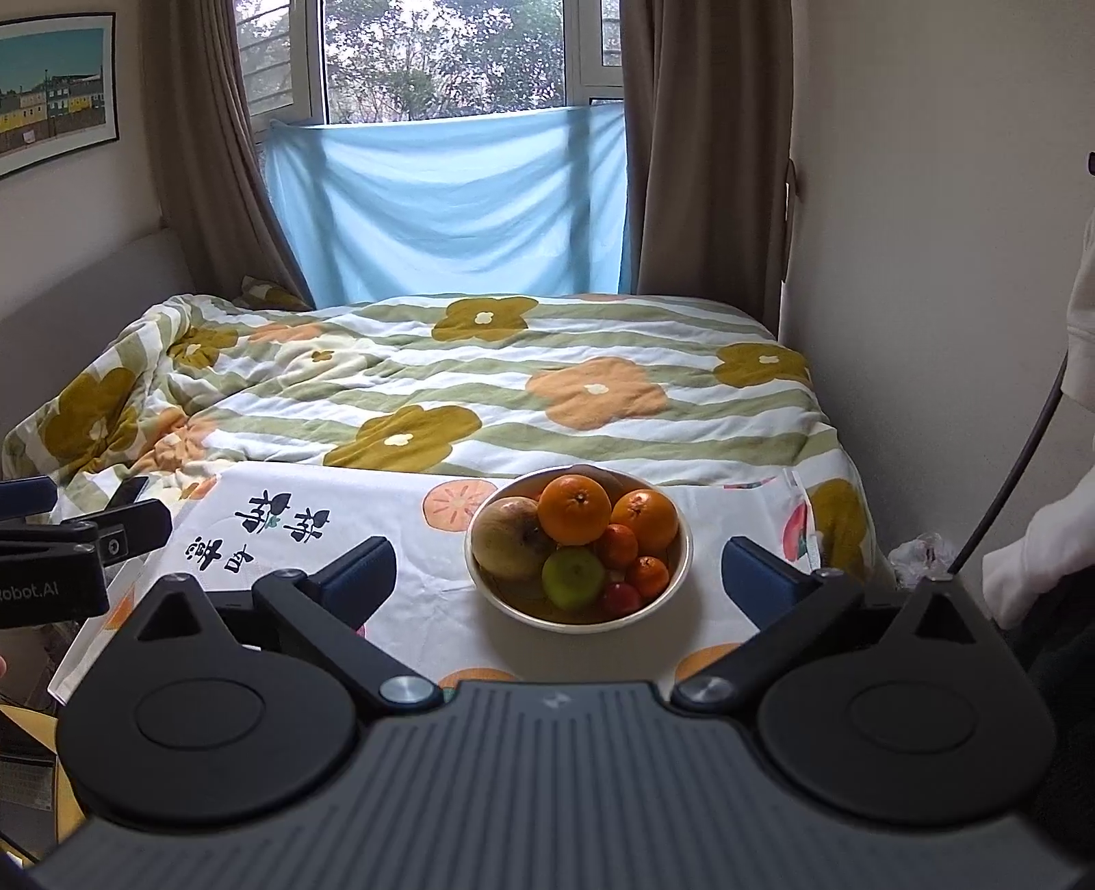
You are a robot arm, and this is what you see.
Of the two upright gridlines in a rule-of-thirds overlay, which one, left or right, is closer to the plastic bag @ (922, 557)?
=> right
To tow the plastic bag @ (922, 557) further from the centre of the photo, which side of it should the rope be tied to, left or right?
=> right
